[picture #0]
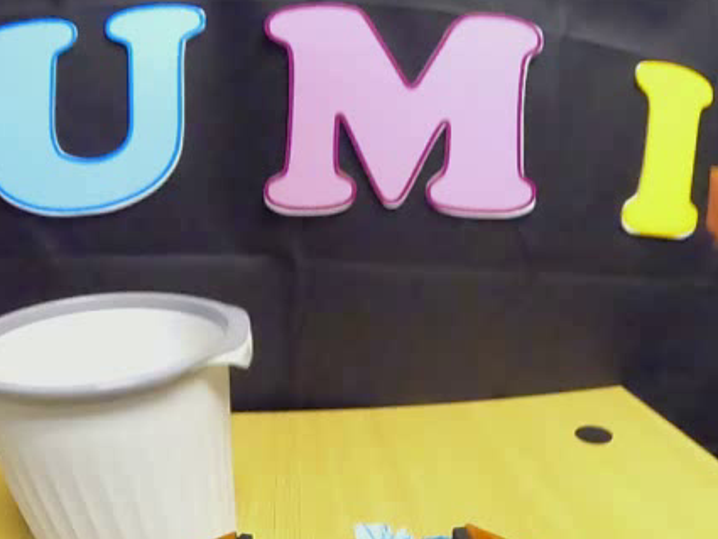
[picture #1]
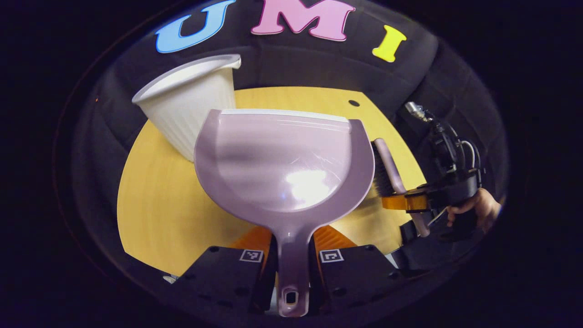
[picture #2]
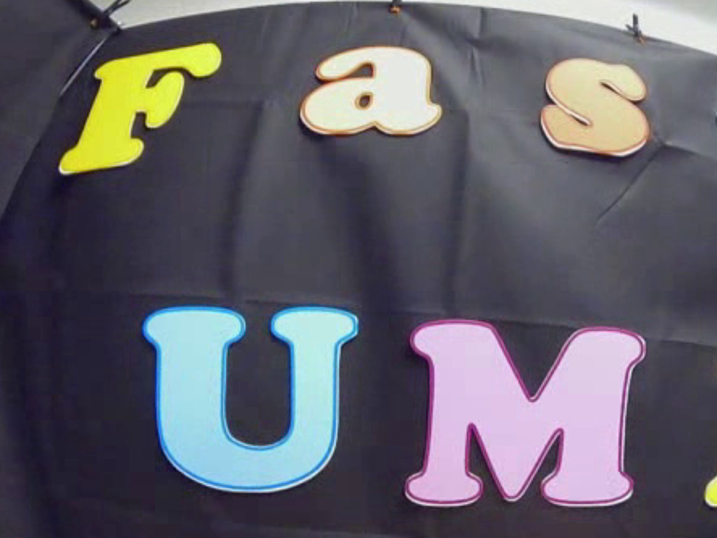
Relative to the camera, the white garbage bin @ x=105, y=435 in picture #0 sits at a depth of 0.295 metres.
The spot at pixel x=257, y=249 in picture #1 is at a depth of 0.085 metres.
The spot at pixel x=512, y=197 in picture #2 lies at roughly 0.454 metres from the camera.
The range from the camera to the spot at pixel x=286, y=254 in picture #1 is 0.098 metres.
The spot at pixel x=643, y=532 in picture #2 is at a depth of 0.376 metres.
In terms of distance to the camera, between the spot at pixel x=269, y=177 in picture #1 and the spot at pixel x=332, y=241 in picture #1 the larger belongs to the spot at pixel x=269, y=177 in picture #1.
